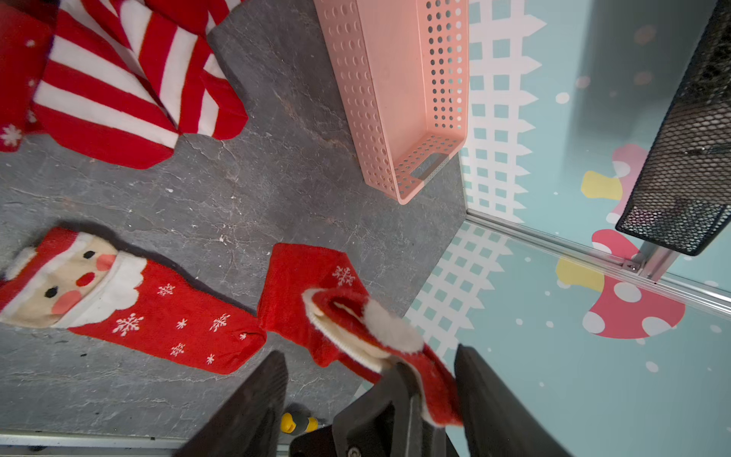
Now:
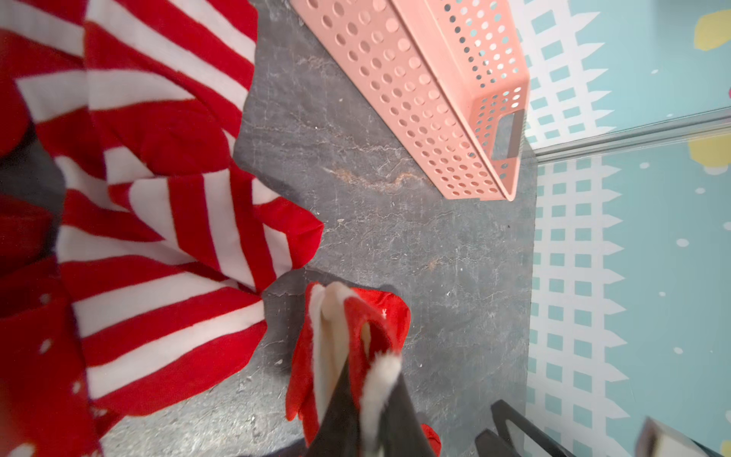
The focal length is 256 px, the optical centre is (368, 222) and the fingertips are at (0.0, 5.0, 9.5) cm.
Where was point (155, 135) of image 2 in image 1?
out of view
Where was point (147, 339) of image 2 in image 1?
[87, 94]
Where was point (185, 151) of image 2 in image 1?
[173, 5]
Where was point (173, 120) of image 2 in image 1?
out of view
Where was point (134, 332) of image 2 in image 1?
[81, 83]
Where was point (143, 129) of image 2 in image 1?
out of view
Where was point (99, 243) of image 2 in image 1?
[88, 18]
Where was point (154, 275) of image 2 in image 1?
[114, 61]
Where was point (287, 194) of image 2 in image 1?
[236, 86]
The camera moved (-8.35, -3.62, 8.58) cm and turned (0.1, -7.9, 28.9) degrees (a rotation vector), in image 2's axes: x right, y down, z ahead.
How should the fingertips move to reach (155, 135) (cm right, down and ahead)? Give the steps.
Same point in image 1: out of view, so can't triangulate
Depth by eye ≈ 12.9 cm
Right of the camera ≈ -10.8 cm
Down from the camera ≈ -4.1 cm
From the fingertips = (right, down, depth) - fingertips = (-10.8, -4.1, 12.9) - (0.0, 5.0, 9.5) = (-10.8, -9.1, 3.4) cm
If I closed now, would that point be between the fingertips? no
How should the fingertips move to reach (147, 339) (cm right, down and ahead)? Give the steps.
Same point in image 1: (87, 94)
Lens distortion: small, but non-square pixels can throw off triangulation
Depth by eye ≈ 12.3 cm
Right of the camera ≈ -10.7 cm
Down from the camera ≈ 5.3 cm
From the fingertips = (right, down, depth) - fingertips = (-10.7, 5.3, 12.3) - (0.0, 5.0, 9.5) = (-10.7, 0.3, 2.8) cm
If I closed now, would that point be between the fingertips? no
